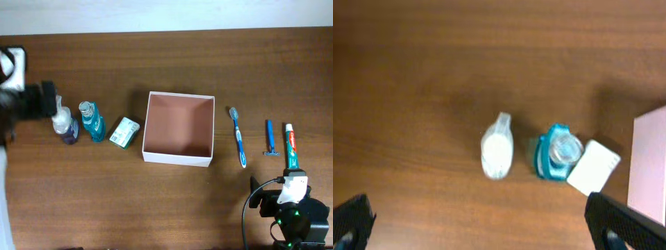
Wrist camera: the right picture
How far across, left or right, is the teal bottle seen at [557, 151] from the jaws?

Right by 8.7 centimetres.

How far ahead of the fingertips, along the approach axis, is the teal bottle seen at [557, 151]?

14.7 centimetres.

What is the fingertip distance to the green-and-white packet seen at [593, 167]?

34.7 centimetres.

